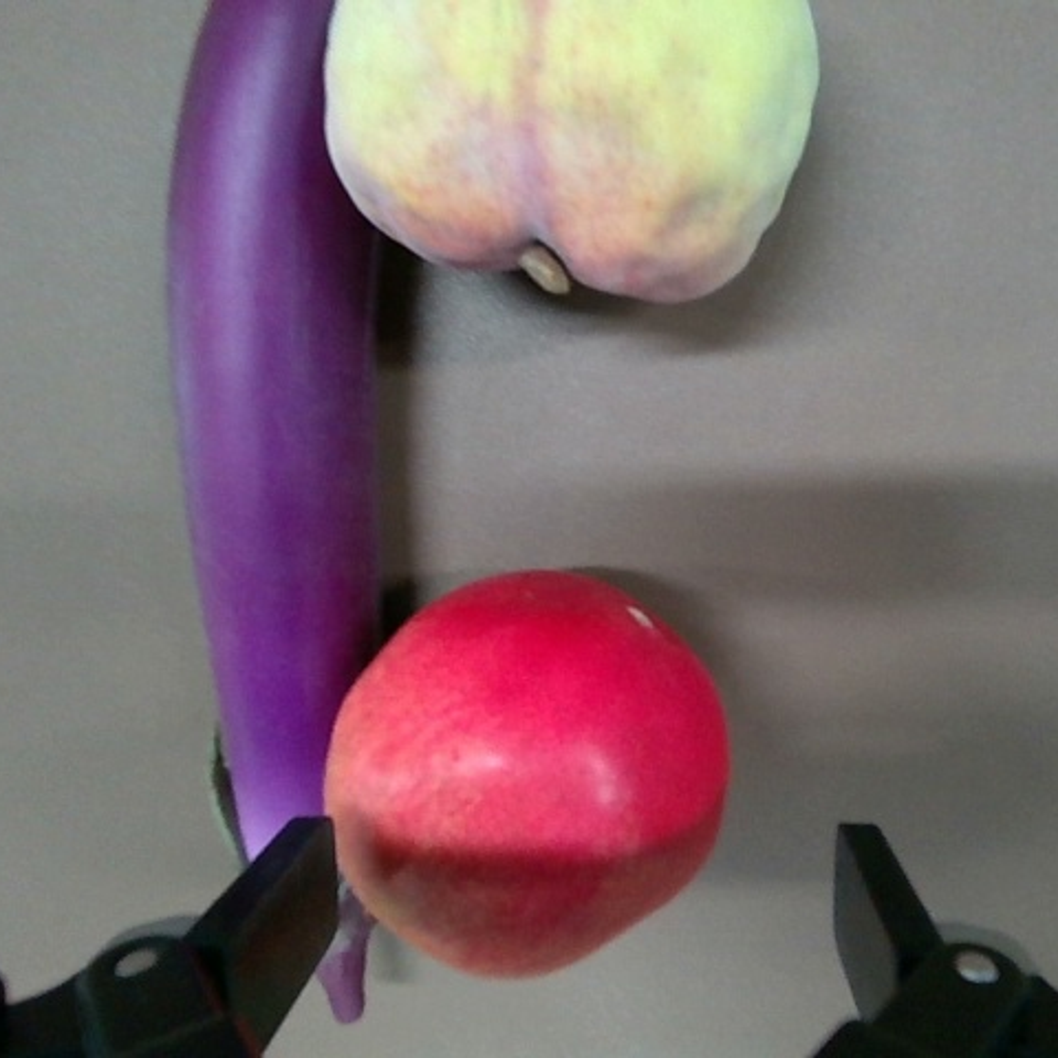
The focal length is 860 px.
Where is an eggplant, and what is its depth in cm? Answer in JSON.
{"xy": [272, 441], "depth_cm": 16.8}
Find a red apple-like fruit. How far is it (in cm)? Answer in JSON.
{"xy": [527, 759], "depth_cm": 14.7}
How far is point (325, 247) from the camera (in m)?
0.160
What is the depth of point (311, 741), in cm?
18.9
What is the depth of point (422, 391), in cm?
20.1
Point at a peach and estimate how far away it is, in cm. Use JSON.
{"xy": [571, 133], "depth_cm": 12.1}
